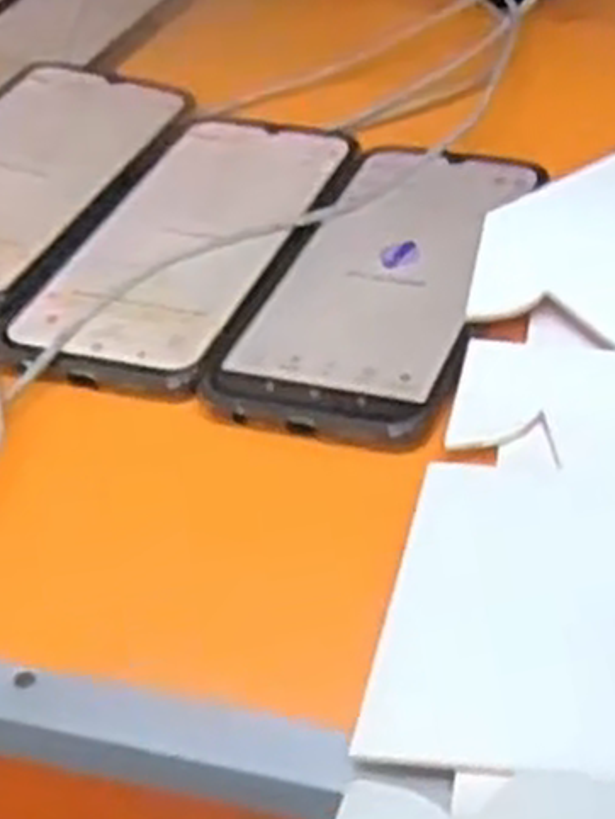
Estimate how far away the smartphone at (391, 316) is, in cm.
48.6
